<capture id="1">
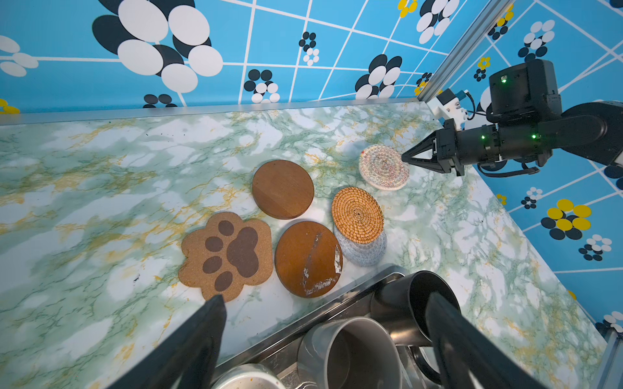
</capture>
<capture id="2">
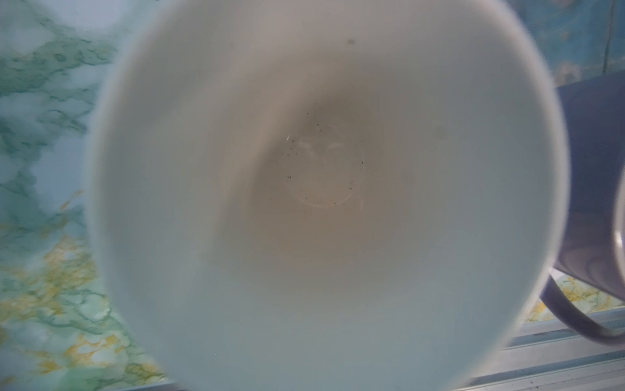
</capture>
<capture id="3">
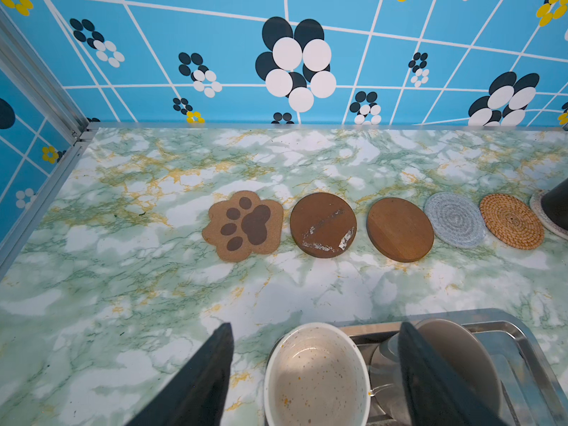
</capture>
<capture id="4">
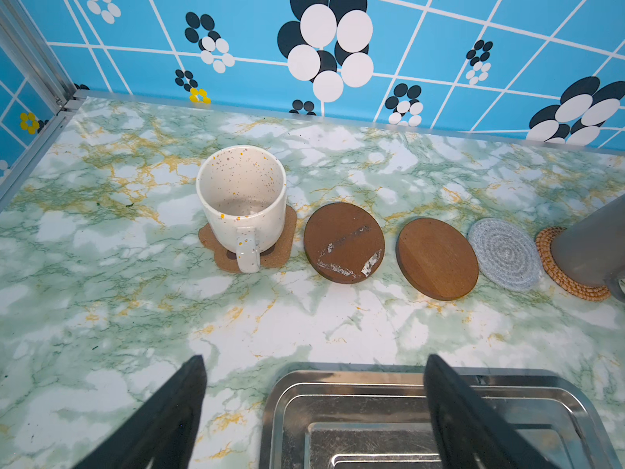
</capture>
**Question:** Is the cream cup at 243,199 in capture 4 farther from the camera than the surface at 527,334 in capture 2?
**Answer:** yep

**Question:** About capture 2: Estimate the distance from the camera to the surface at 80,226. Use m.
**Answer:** 0.129

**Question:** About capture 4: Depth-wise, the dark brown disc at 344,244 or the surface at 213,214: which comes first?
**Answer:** surface at 213,214

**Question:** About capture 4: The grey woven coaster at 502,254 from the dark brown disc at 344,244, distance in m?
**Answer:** 0.226

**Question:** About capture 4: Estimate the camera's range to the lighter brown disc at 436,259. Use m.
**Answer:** 0.351

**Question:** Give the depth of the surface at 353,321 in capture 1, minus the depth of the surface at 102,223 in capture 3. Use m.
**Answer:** -0.191

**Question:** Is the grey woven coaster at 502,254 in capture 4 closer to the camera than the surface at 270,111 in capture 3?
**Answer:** yep

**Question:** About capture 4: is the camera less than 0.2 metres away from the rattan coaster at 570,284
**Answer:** nope

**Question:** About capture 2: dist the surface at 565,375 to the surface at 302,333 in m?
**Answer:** 0.285

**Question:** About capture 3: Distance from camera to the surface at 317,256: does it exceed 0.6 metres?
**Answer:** nope

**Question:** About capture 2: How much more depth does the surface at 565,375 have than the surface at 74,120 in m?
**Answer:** 0.073

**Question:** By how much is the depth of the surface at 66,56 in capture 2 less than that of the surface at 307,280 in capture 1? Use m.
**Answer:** 0.207

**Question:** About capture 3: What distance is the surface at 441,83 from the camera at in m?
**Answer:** 0.470

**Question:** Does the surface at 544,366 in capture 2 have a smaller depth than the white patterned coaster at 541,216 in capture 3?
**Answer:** yep

